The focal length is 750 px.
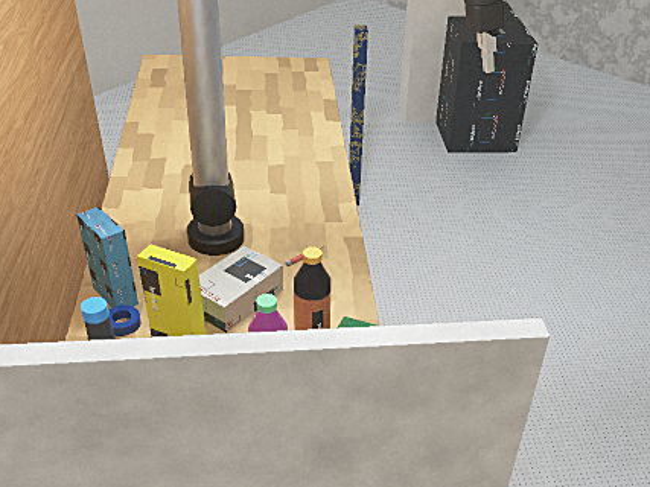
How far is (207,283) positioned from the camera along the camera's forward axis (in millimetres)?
1361

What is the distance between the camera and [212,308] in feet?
4.386

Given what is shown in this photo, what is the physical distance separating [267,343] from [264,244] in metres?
1.044

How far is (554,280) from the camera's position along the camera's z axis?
2.711 metres

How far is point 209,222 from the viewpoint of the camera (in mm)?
1487

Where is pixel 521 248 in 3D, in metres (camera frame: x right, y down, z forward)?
(0.771, 0.021, 2.869)

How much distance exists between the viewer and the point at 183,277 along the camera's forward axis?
120.8 centimetres

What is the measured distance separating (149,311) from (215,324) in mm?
120

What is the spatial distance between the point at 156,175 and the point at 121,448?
1.259 metres

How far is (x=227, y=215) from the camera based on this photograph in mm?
1484

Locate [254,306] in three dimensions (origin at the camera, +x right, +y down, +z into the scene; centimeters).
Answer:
(-12.5, 11.7, 138.7)

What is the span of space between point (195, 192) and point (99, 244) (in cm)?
22.2

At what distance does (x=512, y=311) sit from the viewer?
101.20 inches

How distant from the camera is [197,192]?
145.2cm

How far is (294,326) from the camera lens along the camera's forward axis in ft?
4.315

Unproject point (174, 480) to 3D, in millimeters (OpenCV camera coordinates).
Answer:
(-116, 184, 591)
